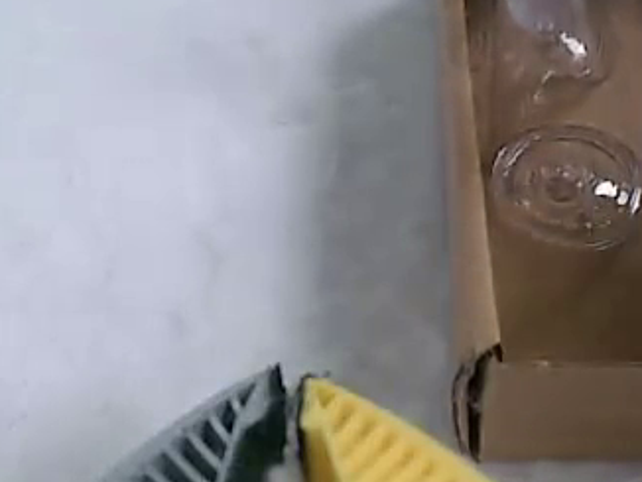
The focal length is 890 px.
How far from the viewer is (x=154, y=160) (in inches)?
10.13

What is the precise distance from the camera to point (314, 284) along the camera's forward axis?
0.771 ft

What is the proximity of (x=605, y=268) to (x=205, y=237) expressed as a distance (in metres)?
0.11

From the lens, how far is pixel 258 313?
0.760 ft

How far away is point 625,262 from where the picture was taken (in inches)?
9.29

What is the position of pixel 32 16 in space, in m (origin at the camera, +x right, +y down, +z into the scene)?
(-0.093, -0.072, 0.287)

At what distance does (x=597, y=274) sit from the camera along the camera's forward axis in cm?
23.5

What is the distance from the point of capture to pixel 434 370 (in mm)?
225

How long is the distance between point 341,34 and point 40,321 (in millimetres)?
125

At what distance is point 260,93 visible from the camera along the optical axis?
267mm

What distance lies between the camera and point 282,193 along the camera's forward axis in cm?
25.0

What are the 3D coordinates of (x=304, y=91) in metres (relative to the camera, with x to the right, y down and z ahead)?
(-0.005, -0.045, 0.267)

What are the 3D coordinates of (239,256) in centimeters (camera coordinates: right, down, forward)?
(-2.2, 0.4, 24.0)

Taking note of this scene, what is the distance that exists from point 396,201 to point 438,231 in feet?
0.05

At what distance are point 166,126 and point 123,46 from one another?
0.04 meters

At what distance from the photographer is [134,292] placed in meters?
0.24

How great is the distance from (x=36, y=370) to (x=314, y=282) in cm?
7.3

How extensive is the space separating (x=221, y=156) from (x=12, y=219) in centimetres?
6.0
